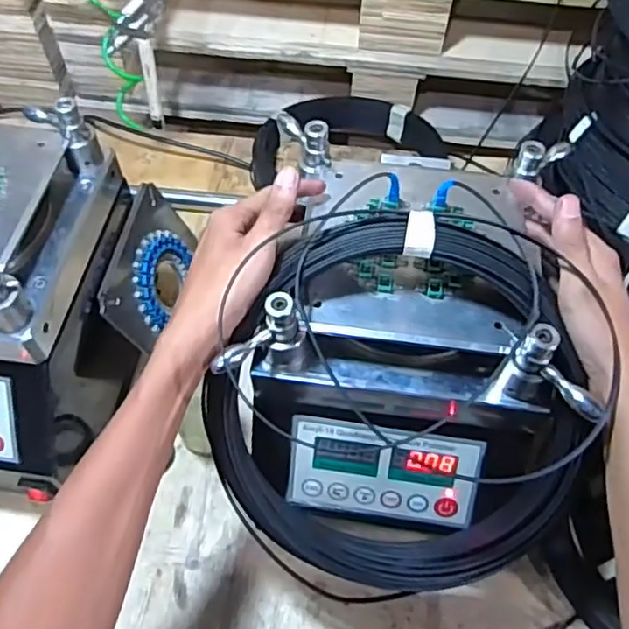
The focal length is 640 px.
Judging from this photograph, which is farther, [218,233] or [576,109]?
[576,109]

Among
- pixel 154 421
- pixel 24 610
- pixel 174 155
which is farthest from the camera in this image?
pixel 174 155

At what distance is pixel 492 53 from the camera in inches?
35.79

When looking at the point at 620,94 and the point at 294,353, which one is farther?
the point at 620,94

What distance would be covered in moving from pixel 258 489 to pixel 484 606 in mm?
271

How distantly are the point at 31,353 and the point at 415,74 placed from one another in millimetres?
694

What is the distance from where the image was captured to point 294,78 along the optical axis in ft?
3.537

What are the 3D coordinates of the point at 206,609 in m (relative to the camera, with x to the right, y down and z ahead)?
(-0.102, 0.278, 0.610)

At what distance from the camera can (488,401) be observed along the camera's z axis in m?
0.494

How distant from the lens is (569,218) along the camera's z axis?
44.1 cm

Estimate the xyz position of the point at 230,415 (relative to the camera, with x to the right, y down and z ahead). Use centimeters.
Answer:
(-6.4, 7.7, 48.8)

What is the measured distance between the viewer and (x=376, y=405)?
544 mm

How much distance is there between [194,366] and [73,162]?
267 millimetres

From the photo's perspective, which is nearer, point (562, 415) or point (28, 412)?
point (562, 415)

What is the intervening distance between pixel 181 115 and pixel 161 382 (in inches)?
29.46

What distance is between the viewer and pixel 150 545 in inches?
25.16

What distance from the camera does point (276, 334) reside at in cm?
45.0

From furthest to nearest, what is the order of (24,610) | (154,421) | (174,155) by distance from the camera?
(174,155)
(154,421)
(24,610)

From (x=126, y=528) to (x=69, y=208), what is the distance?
0.995 feet

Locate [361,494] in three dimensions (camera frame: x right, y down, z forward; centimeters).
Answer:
(3.9, 15.0, 53.6)

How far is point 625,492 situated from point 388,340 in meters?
0.179

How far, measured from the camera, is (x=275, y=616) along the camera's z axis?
60.7 cm

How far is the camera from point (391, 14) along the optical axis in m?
0.870
